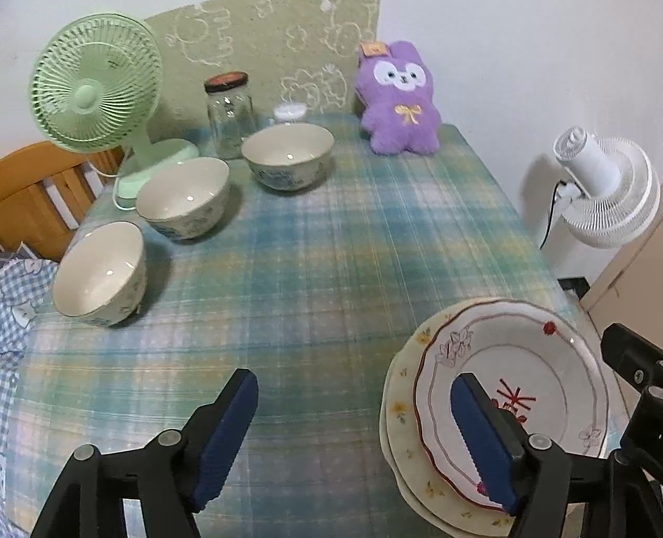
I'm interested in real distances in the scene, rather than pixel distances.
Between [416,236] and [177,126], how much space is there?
0.54 meters

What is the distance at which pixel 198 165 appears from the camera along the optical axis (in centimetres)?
38.7

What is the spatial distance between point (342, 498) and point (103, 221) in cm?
51.0

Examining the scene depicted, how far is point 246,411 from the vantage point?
0.10 meters

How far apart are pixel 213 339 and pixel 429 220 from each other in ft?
0.96

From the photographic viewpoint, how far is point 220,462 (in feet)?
0.24

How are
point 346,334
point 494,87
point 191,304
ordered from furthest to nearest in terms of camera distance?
point 494,87 → point 191,304 → point 346,334

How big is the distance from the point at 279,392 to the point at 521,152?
2.519 feet

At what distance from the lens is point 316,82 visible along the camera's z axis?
1.772 feet

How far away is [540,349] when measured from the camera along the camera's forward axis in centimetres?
23.5

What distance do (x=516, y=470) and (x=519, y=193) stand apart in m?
0.89

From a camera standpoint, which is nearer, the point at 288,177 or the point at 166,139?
the point at 288,177

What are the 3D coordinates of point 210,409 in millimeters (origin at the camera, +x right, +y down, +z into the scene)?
(-36, 41, 84)

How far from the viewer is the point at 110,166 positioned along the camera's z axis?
566 millimetres

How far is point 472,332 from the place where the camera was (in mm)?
241

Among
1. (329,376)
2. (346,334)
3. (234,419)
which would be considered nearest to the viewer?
(234,419)

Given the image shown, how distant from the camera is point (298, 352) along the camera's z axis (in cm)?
28.5

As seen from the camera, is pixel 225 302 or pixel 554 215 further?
pixel 554 215

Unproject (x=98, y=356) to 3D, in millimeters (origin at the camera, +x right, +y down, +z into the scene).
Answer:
(-262, 91, 279)

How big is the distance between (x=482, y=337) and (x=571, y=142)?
1.777 ft

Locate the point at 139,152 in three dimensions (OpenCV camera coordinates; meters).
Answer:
(-0.337, -0.207, 0.464)

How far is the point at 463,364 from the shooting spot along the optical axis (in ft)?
0.78

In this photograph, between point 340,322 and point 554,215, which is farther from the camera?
point 554,215
